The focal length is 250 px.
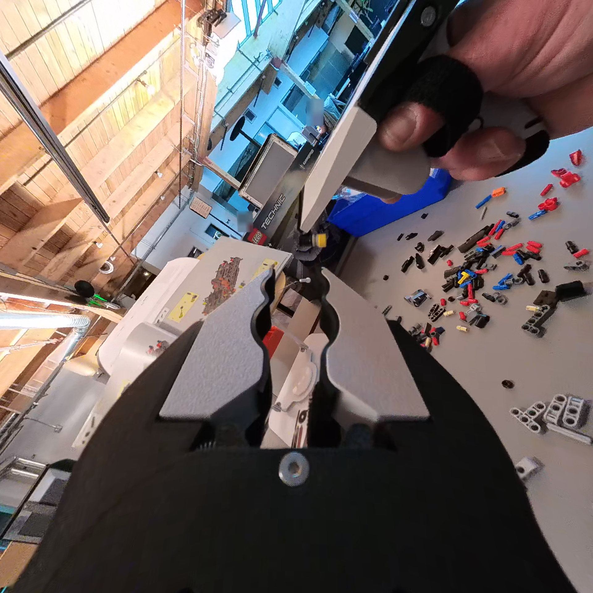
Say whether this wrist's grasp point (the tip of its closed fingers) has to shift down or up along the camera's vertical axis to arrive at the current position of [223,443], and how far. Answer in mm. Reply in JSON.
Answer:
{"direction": "down", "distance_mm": 49}

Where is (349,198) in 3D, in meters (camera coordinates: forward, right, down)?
(0.636, 0.135, -0.250)

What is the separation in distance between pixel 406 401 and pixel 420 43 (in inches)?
5.53

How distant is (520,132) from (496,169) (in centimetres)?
2.1

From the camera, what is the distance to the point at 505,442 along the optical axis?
214mm

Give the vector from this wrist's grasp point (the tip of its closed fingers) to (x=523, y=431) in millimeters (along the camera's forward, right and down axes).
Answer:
(57, 190, 129)

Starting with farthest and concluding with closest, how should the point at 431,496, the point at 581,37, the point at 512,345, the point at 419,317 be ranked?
1. the point at 419,317
2. the point at 512,345
3. the point at 581,37
4. the point at 431,496

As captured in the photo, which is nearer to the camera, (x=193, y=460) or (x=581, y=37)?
(x=193, y=460)

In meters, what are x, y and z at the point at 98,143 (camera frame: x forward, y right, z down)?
(3.835, -3.059, -2.359)

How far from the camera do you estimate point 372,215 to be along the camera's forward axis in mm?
591

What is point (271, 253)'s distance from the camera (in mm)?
520

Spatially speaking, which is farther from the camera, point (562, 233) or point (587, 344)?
point (562, 233)

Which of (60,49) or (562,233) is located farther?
(60,49)

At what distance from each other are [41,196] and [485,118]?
5.101 metres

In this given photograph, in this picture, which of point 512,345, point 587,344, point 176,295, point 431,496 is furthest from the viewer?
point 176,295

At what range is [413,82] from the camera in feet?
0.373

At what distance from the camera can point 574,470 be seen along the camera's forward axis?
176mm

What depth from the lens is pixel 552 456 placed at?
18.8 centimetres

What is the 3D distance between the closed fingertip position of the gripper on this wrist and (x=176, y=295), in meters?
0.433

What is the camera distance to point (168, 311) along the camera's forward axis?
0.489 m

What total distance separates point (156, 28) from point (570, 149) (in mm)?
5033

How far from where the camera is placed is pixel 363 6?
4.888 m

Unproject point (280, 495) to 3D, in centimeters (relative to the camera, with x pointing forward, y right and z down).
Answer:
(4.5, -0.3, 3.6)

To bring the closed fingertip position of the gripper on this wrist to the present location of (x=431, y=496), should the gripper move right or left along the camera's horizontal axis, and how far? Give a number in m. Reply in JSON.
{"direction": "right", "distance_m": 0.025}

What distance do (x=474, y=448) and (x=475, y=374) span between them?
259 mm

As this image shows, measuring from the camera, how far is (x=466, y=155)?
151 millimetres

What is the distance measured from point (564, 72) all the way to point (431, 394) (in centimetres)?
16.0
